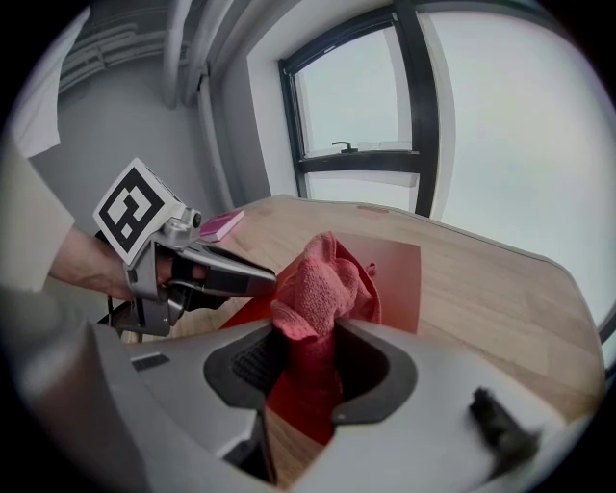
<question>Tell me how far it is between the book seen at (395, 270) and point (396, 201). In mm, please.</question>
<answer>735</answer>
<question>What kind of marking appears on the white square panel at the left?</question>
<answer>A black-and-white square marker pattern</answer>
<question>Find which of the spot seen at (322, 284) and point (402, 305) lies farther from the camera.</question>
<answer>point (402, 305)</answer>
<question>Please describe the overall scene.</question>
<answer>A gripper in the foreground holds a bunched, reddish-pink cloth above a wooden table, with a red object beneath it. At the left, a person's hand operates a second gripper device. Behind the table are large, dark-framed windows, a grey wall and pipes.</answer>
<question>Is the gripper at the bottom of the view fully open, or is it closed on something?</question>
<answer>Closed on something</answer>
